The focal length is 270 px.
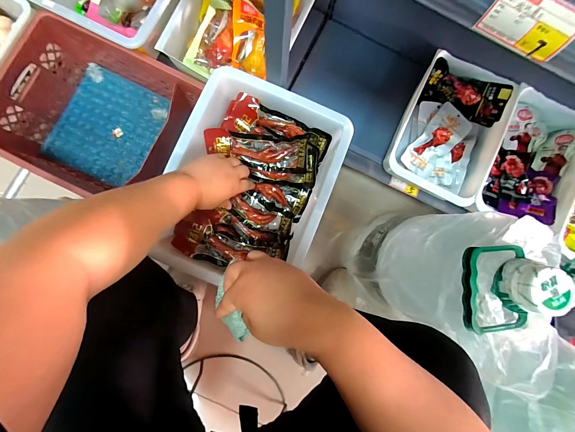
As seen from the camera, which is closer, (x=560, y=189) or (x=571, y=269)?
(x=571, y=269)

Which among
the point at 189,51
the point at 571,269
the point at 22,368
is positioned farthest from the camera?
the point at 189,51

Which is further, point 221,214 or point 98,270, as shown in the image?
point 221,214

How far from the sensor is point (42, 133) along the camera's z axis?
75.3 cm

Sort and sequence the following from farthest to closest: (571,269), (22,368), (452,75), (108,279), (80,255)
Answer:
(452,75) > (571,269) > (108,279) > (80,255) > (22,368)

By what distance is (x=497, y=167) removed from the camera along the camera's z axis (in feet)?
2.228

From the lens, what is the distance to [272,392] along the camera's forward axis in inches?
29.49

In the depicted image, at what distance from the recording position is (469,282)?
1.118 feet

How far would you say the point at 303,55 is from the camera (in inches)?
27.53

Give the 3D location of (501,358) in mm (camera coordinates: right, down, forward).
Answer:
(274, 182, 352)

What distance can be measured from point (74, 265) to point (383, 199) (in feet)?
2.575

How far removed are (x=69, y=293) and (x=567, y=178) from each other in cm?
97.7

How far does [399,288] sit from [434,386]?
238 mm

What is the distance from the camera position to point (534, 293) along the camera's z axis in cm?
32.0

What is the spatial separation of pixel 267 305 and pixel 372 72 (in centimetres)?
70.4

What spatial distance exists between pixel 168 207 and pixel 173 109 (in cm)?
39.4

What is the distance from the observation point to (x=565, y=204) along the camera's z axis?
656mm

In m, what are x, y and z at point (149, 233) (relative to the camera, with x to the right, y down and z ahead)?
(-0.154, 0.019, 0.306)

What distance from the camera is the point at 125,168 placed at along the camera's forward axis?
75.1 centimetres

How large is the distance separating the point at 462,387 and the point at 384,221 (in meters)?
0.407

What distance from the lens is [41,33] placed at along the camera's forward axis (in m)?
0.621

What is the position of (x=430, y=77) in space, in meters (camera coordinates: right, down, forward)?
(0.354, -0.342, 0.679)

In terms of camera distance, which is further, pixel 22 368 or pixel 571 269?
pixel 571 269
